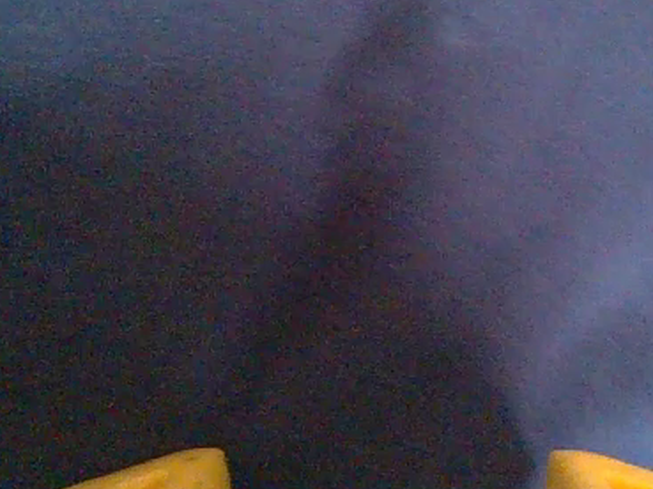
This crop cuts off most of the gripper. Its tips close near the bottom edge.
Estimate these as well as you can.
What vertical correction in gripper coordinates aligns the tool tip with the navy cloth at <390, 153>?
up: 34 mm
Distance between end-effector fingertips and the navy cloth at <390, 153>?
49 mm
